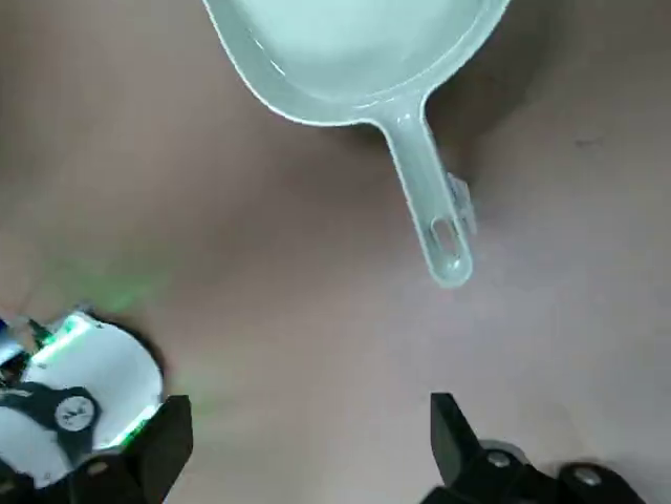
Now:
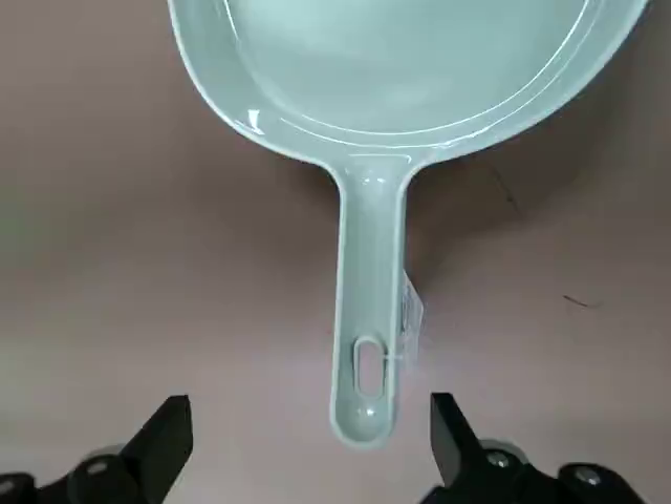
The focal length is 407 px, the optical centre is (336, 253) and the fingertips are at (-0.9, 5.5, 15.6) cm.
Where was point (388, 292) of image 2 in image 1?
[439, 184]
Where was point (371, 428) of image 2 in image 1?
[459, 272]
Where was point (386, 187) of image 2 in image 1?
[412, 119]
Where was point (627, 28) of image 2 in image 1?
out of view
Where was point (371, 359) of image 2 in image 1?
[444, 230]
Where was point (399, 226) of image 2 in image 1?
[430, 141]
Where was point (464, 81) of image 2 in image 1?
[439, 26]
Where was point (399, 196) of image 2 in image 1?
[422, 121]
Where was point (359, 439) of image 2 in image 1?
[453, 280]
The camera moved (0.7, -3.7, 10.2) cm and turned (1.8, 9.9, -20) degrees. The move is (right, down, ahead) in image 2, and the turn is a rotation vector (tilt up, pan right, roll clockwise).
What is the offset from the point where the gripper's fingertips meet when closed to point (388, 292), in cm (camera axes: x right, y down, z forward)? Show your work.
In image 1: (439, 184)
Lens distortion: small
With the camera's turn undone = (439, 184) rotated by (-1.8, -9.9, 20) degrees = (382, 225)
Parallax in y = 225 - 292 = -67 px
Pixels from centre = 225 - 253 = -28 px
Depth = (focal length × move down - pixels from centre × move ahead) / parallax = (407 × (-3.7) - (-28) × 10.2) / (-67) = (-1505.9 - (-285.6)) / (-67) = -1220.3 / (-67) = 18.2 cm
Right of the camera = (x - centre x) × depth / focal length = (388 - 336) × 18.2 / 407 = 2.3 cm
Down from the camera = (y - centre y) × depth / focal length = (292 - 253) × 18.2 / 407 = 1.7 cm
Offset = (right, down, depth) - fingertips = (2.3, 1.7, 18.2) - (-0.9, 5.5, 15.6) = (3.2, -3.8, 2.6) cm
Would the fingertips close on that exact spot? no
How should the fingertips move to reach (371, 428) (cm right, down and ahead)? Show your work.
In image 1: (459, 272)
Lens distortion: small
With the camera's turn undone = (459, 272) rotated by (-1.8, -9.9, 20) degrees = (372, 312)
Parallax in y = 312 - 428 = -116 px
Pixels from centre = 312 - 253 = 59 px
Depth = (focal length × move down - pixels from centre × move ahead) / parallax = (407 × (-3.7) - 59 × 10.2) / (-116) = (-1505.9 - 601.8) / (-116) = -2107.7 / (-116) = 18.2 cm
Right of the camera = (x - centre x) × depth / focal length = (371 - 336) × 18.2 / 407 = 1.6 cm
Down from the camera = (y - centre y) × depth / focal length = (428 - 253) × 18.2 / 407 = 7.8 cm
Offset = (right, down, depth) - fingertips = (1.6, 7.8, 18.2) - (-0.9, 5.5, 15.6) = (2.5, 2.3, 2.6) cm
Would the fingertips close on that exact spot? no
